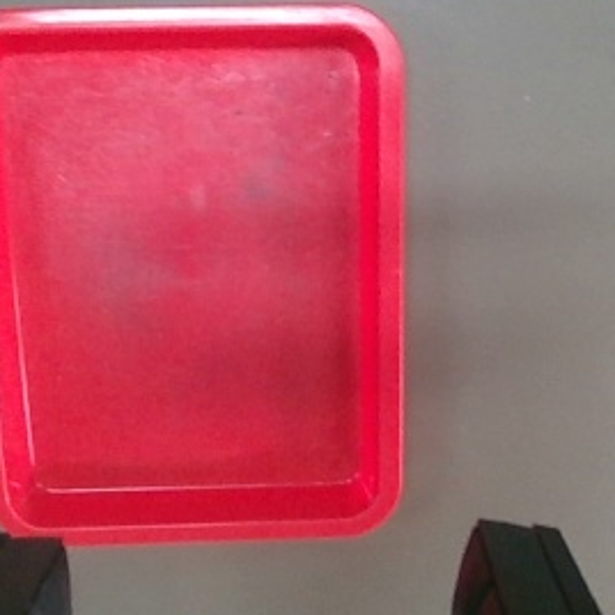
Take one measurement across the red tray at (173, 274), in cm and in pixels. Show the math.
Actual size ≈ 33.1 cm
Edge pixels: (171, 7), (181, 539)
Size in pixels = √((181 − 171)² + (539 − 7)²) = 532 px
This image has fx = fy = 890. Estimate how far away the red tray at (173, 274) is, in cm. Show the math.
Depth = focal length × actual size ÷ size in pixels = 890 × 33.1 ÷ 532 = 55.4 cm
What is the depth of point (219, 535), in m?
0.57
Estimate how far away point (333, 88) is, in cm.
53.7
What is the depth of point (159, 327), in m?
0.57
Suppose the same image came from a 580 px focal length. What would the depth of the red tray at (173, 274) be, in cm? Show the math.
Depth = focal length × actual size ÷ size in pixels = 580 × 33.1 ÷ 532 = 36.1 cm
